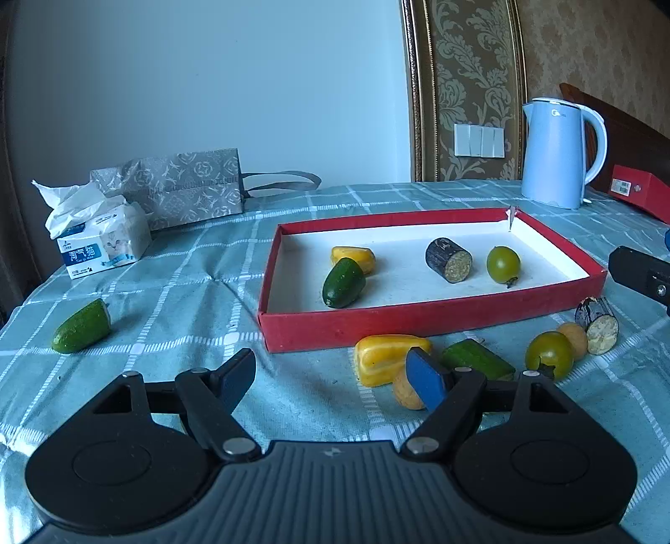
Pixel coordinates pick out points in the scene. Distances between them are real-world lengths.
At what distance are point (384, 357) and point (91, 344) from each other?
0.858 feet

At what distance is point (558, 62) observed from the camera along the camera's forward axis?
68.3 cm

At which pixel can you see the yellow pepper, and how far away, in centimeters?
(387, 356), 17.5 centimeters

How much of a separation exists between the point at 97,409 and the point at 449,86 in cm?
88.5

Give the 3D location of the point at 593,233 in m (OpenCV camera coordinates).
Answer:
(0.439, -0.077, 0.386)

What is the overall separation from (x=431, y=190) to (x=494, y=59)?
50.2 centimetres

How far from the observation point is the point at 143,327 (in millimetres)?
250

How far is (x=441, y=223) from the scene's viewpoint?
1.232 ft

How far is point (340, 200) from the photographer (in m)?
0.560

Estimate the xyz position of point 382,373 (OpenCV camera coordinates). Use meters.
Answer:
(0.030, 0.055, 0.177)

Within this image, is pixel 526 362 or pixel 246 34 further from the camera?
pixel 246 34

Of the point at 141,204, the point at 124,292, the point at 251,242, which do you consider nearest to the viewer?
the point at 124,292

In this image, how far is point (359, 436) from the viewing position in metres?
0.151

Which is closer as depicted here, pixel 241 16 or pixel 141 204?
pixel 141 204

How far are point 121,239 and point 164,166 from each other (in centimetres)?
16.8

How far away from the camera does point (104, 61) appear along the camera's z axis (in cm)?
52.1

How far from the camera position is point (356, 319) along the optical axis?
7.95 inches

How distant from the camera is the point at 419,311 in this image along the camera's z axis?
0.203 meters
